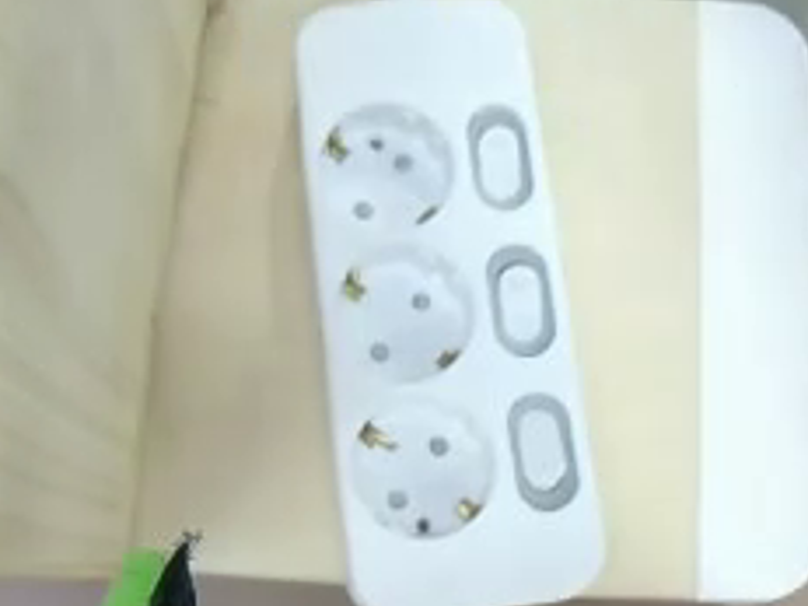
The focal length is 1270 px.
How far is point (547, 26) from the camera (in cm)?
42.0
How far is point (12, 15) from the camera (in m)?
0.187
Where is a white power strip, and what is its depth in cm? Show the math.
Position in the image: (456, 390)
Edge pixels: (322, 317), (566, 290)
Size in the image = sqrt((566 - 322)**2 + (317 - 290)**2) = 245 px
Real size ~ 6.7 cm
Depth = focal length * real size / size in the image = 1270 * 6.7 / 245 = 34.7 cm
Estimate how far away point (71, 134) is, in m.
0.241
